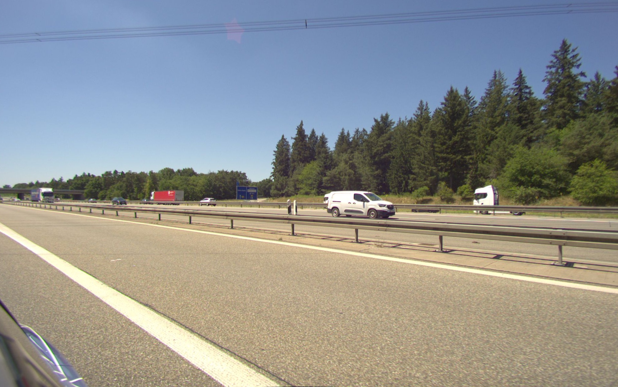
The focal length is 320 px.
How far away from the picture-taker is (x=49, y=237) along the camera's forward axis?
1357 centimetres

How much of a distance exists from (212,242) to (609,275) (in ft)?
34.1

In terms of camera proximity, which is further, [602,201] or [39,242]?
[602,201]

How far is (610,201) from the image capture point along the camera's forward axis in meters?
46.5

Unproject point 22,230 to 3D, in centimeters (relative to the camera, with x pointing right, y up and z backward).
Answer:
(-1484, -194, -1690)

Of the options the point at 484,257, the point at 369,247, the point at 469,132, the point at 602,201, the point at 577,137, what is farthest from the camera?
the point at 469,132

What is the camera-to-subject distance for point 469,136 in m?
77.2

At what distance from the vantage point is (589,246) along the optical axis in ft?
20.2

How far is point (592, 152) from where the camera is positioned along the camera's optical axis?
195 ft

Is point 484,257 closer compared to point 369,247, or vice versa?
point 484,257

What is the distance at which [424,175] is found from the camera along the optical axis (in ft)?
257

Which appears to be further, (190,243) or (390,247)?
(190,243)

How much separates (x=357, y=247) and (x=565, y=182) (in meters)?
58.3

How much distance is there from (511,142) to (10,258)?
273 feet

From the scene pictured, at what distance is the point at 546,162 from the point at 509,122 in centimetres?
2633

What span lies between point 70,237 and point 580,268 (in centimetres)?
1704

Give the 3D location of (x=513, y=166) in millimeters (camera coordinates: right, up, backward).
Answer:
(37128, 4401, -56960)

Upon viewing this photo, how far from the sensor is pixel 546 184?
2041 inches

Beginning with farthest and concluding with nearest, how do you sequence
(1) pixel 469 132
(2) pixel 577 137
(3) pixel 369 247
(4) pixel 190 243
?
(1) pixel 469 132
(2) pixel 577 137
(4) pixel 190 243
(3) pixel 369 247

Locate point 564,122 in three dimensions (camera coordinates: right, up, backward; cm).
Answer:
(5898, 1542, -7278)

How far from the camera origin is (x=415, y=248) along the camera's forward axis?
9.92 meters

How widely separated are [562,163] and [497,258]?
70086 millimetres

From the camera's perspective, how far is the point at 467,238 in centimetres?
763
